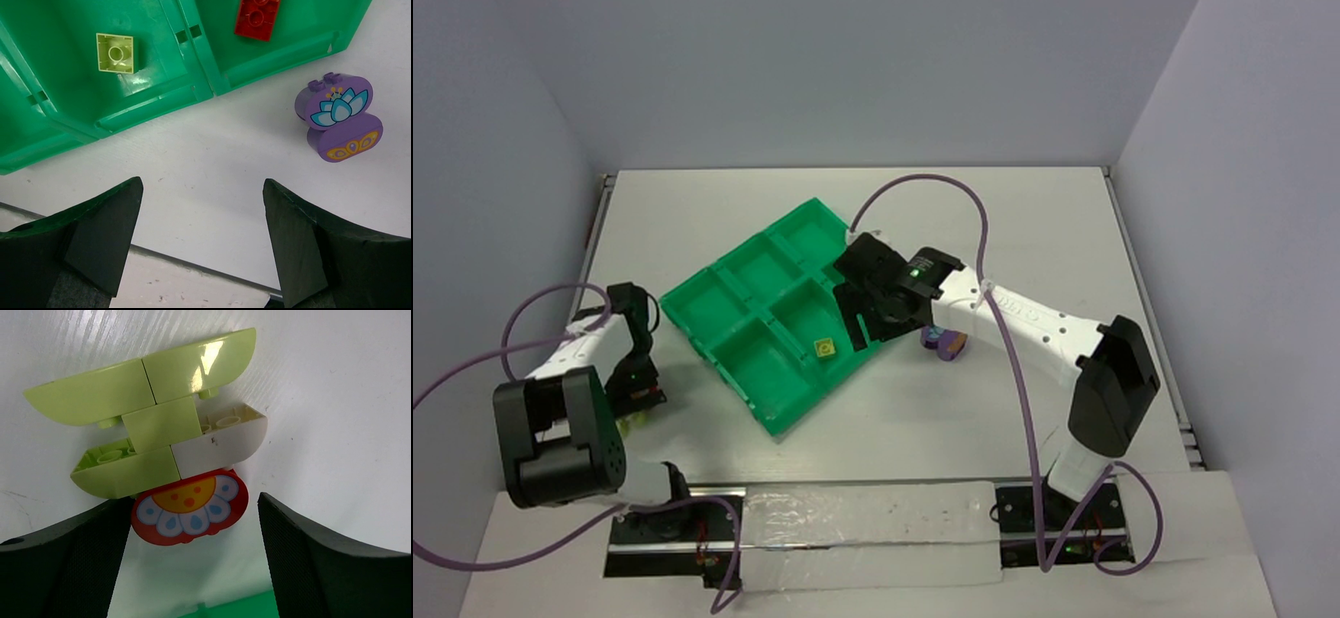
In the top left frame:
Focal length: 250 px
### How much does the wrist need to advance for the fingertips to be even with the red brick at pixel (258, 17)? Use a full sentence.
Along the tool axis, the red brick at pixel (258, 17) sits beyond the tool tip by 0.141 m.

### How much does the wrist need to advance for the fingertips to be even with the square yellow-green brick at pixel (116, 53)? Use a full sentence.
Along the tool axis, the square yellow-green brick at pixel (116, 53) sits beyond the tool tip by 0.131 m.

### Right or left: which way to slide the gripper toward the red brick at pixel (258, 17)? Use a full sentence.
Measured against the claw, the red brick at pixel (258, 17) lies right.

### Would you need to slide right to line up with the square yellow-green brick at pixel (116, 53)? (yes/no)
No.

